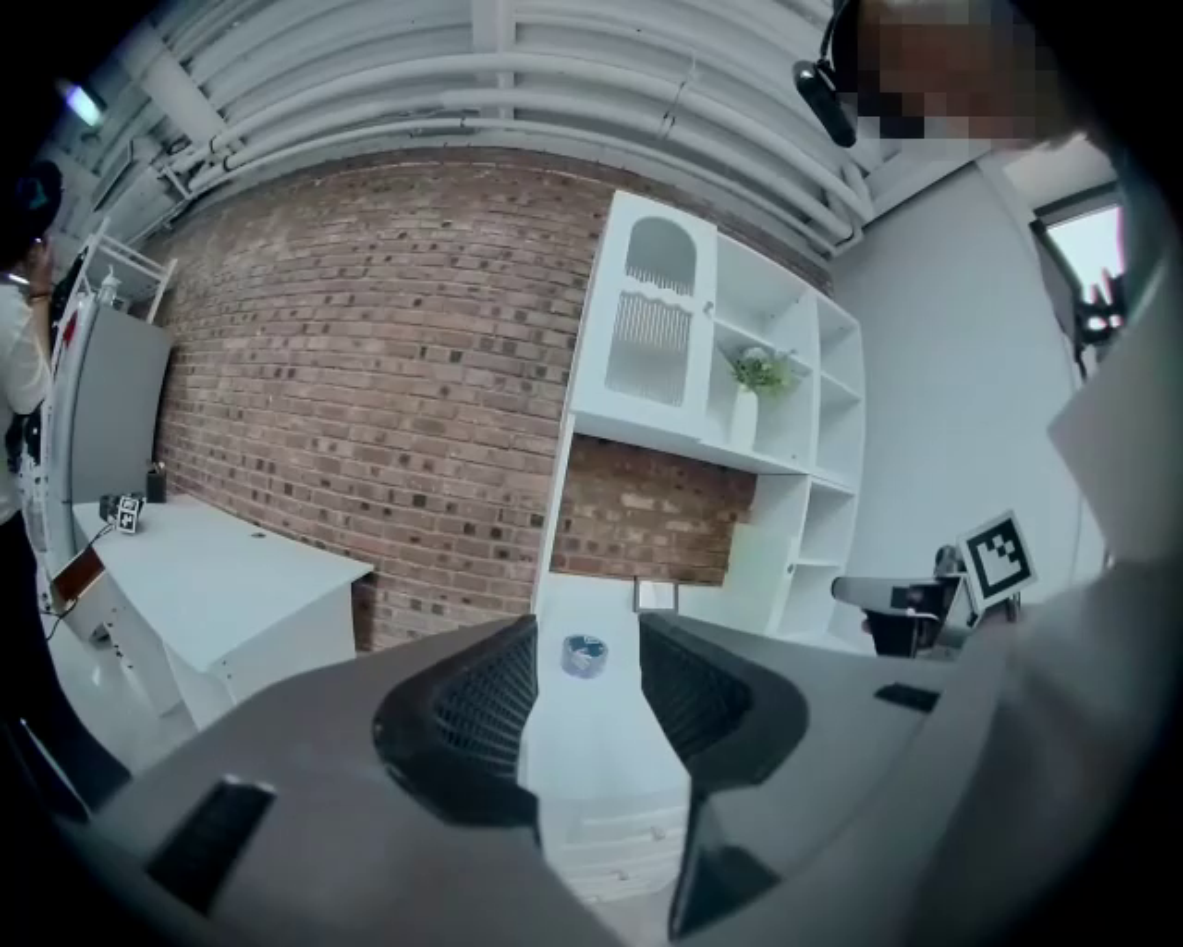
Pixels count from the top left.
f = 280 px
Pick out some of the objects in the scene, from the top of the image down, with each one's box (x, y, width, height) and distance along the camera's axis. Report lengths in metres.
1. white cabinet: [542, 192, 323, 444]; 0.595 m
2. green potted plant: [730, 346, 67, 105]; 0.680 m
3. white vase: [730, 387, 30, 64]; 0.722 m

